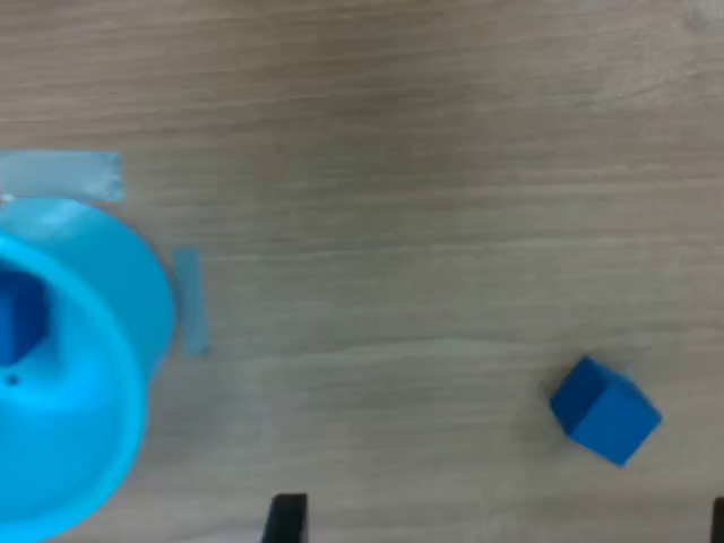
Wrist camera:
(1) How far is the spot at pixel <114, 277> from where the picture was taken?
Solution: roughly 0.208 m
(2) What distance separates the spot at pixel <65, 269> from the camera?
Solution: roughly 0.182 m
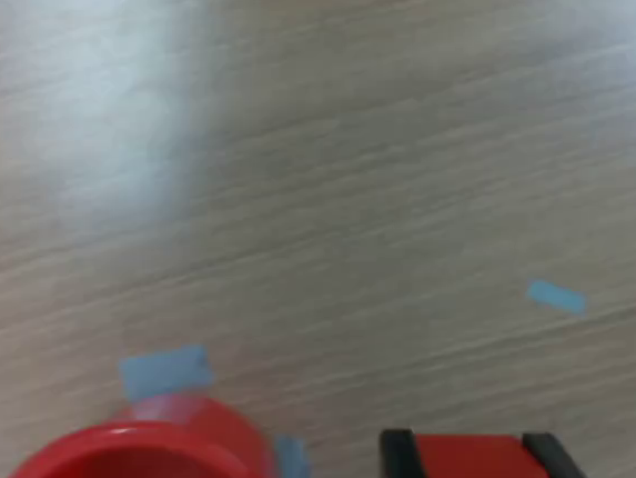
(3) How far is the spot at pixel <352, 160> from where the picture was taken?
Solution: roughly 0.271 m
(4) What distance separates the spot at pixel <79, 275> from the camera?
Solution: roughly 0.268 m
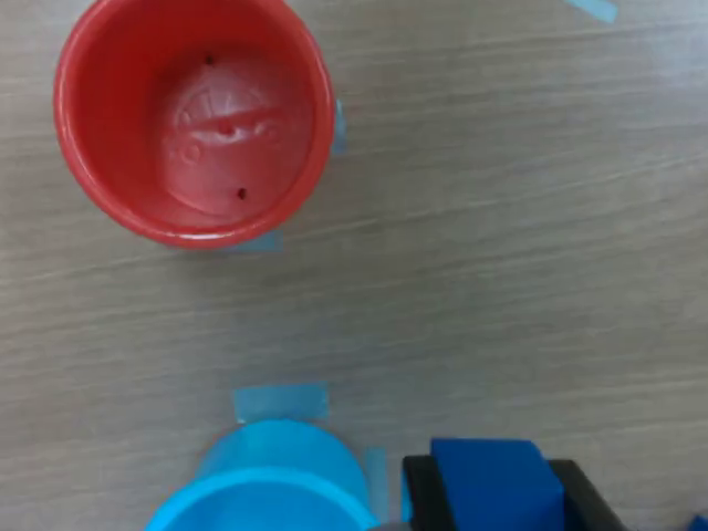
(5) How far is the spot at pixel <154, 393> from where the picture was taken?
Solution: roughly 0.321 m
(6) What distance separates the spot at pixel <509, 90> from the camera?
Solution: roughly 0.307 m
